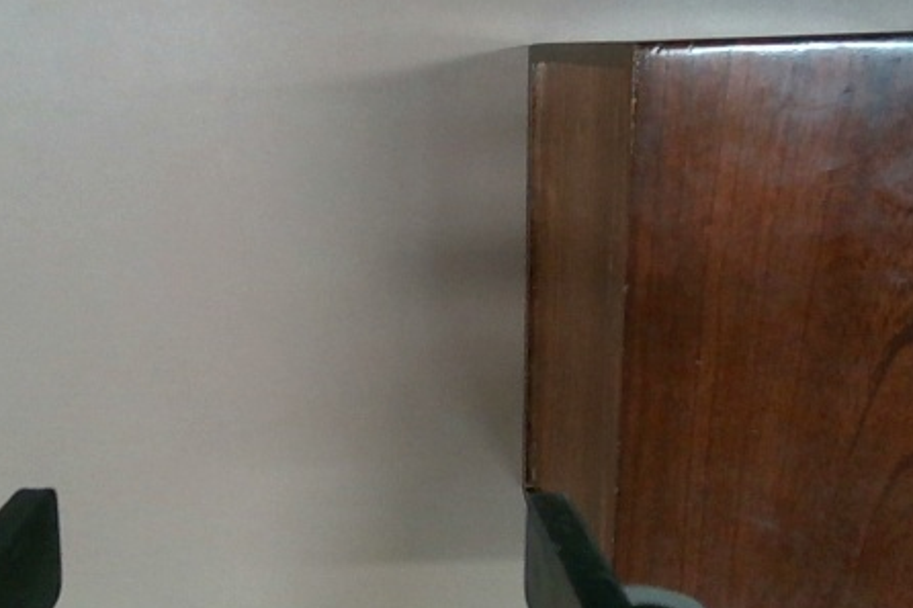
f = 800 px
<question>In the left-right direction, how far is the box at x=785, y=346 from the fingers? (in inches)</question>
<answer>8.8 to the right</answer>
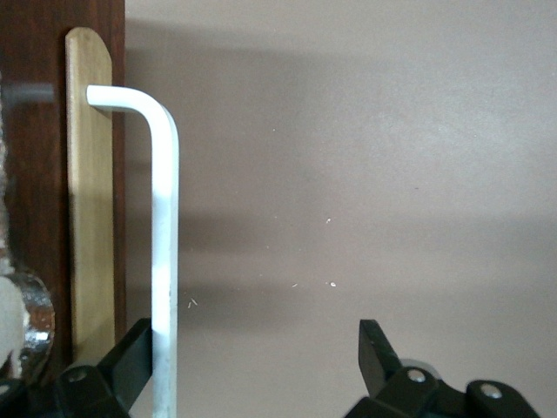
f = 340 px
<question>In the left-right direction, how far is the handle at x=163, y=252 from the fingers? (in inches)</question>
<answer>1.4 to the left</answer>
